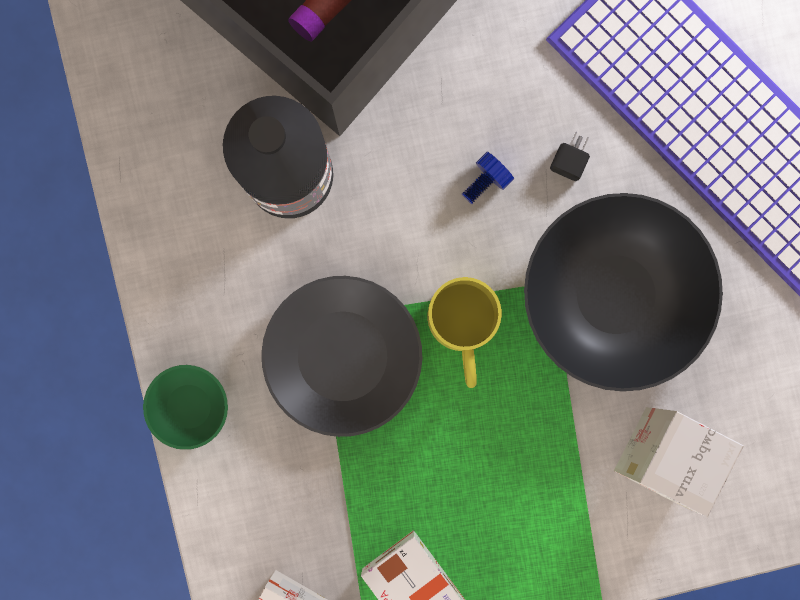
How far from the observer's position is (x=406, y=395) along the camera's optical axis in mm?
1827

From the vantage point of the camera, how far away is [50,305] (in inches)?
107.24

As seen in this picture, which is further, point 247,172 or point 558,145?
point 558,145

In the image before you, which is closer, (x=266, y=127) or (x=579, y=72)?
(x=266, y=127)

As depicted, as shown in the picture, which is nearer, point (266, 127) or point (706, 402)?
point (266, 127)

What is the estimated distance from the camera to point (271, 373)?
1.830 m

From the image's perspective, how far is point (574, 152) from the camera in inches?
72.09

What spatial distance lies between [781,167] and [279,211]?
0.498m

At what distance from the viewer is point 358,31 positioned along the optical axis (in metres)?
1.863

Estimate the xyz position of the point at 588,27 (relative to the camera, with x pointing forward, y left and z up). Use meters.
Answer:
(1.849, -0.186, 0.269)

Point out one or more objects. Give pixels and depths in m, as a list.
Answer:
- plate (341,356): 1.847 m
- box (679,459): 1.642 m

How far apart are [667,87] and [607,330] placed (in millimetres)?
247

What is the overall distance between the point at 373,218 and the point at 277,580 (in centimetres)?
36.8

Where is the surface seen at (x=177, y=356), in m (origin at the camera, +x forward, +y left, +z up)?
(1.853, 0.220, -0.056)

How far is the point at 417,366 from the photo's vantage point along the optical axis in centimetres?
182.8

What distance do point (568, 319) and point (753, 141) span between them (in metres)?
0.254

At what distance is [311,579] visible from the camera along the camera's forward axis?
1844 mm

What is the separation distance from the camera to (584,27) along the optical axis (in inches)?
72.79
